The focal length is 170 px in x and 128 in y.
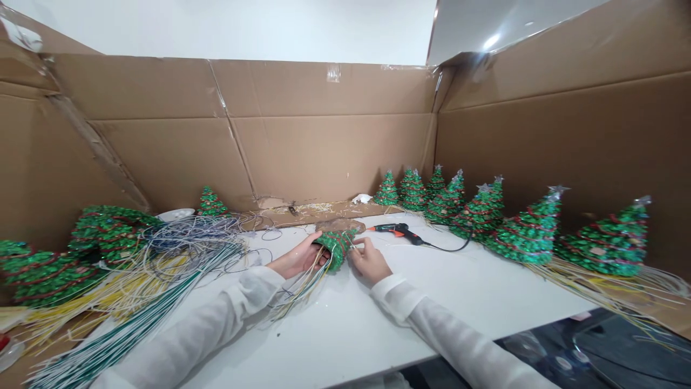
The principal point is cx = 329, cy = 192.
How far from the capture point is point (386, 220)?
0.582 meters

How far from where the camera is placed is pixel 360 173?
2.343 feet

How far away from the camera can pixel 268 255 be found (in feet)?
1.390

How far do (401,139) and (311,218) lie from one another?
53.8cm

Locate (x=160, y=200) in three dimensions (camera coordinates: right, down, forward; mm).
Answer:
(-605, 39, 607)

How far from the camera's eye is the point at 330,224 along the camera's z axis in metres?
0.554

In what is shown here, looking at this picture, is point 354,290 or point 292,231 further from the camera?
point 292,231

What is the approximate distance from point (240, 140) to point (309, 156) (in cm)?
23.6

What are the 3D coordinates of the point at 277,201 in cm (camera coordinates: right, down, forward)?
(-24.5, 5.5, 79.6)

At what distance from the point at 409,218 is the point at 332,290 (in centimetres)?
39.4

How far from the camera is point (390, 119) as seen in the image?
62.1 cm

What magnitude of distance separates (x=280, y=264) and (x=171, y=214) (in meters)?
0.566

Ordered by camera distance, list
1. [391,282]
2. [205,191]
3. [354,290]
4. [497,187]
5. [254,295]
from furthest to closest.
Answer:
[205,191] > [497,187] > [354,290] > [391,282] > [254,295]

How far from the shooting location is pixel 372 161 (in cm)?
69.9

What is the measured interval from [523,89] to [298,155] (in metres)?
0.667

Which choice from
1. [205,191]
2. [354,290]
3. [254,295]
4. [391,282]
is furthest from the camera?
[205,191]

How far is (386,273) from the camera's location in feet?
1.025

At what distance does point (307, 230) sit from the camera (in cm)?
54.0

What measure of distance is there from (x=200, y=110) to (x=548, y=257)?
0.972 metres

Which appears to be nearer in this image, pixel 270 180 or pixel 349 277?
pixel 349 277

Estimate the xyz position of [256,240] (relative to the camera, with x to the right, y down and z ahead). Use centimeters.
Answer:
(-22.0, 18.8, 50.7)

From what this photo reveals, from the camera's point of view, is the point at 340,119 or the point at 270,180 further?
the point at 270,180

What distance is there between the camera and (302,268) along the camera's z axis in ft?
1.148
